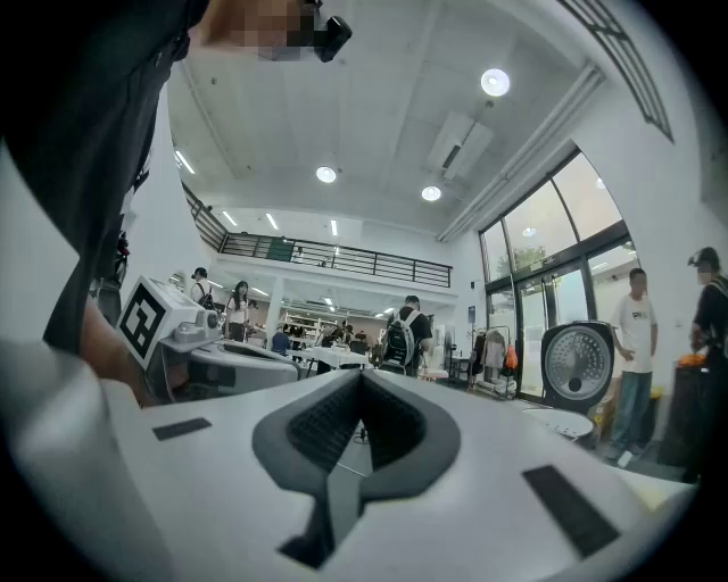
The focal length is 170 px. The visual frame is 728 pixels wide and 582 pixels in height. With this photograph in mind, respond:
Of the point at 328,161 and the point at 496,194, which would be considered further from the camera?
the point at 328,161

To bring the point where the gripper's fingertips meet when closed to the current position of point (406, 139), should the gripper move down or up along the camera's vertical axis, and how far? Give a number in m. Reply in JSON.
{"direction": "up", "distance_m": 3.711}

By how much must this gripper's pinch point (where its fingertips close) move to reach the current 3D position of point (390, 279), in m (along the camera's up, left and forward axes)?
(0.287, -0.743, 4.762)

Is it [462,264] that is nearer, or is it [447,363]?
[447,363]

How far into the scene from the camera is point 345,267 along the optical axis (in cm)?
512.7

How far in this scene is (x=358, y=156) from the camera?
4.041 m

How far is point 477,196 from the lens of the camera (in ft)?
12.131

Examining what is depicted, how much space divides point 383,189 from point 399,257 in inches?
89.54

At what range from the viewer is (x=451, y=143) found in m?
2.619

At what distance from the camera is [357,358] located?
2.865 m

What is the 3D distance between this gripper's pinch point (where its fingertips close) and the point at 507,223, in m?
5.319

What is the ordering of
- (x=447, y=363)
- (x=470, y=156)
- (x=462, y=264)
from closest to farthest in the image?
(x=470, y=156) < (x=447, y=363) < (x=462, y=264)

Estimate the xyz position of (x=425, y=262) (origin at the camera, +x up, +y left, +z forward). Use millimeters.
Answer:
(826, -1992, 5392)

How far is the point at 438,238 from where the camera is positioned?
5687 millimetres

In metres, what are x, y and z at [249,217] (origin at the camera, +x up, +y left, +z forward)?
(2.862, 4.739, 5.982)

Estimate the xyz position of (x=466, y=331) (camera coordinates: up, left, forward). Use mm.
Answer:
(-1224, -2817, 4258)

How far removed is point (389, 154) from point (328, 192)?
92.03 inches

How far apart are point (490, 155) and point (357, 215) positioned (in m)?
4.280

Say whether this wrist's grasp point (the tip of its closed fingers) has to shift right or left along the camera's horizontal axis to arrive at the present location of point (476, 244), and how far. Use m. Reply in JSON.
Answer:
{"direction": "right", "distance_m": 3.299}

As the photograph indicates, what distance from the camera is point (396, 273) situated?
5.222m

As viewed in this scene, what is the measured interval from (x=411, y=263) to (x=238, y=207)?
670.4cm

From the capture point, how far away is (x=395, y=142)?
347.9cm

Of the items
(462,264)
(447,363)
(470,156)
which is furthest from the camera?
(462,264)

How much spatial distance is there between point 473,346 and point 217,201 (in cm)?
976.1

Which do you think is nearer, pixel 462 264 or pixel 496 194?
pixel 496 194

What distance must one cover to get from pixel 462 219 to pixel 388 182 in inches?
99.87

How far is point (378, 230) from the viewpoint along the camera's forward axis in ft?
18.498
